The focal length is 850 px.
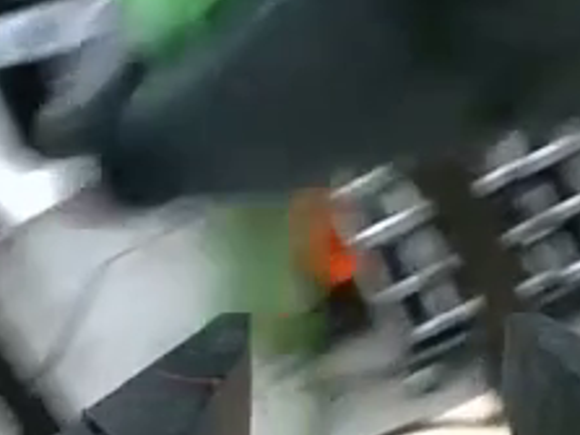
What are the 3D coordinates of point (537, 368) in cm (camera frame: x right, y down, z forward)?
(2.8, 1.7, 9.4)

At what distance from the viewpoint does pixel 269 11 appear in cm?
9.2

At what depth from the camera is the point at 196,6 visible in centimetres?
9.3

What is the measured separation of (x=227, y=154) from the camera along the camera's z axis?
9.1cm

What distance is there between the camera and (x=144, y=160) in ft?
0.29

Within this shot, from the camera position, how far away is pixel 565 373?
86mm

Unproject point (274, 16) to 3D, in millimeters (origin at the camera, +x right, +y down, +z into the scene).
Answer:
(-2, -22, 93)

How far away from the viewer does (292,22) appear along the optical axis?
94mm

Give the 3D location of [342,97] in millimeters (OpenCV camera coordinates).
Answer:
(6, -14, 99)

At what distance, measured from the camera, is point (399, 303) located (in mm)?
2406

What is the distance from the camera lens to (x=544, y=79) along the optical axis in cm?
12.1

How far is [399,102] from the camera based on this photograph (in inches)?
4.16
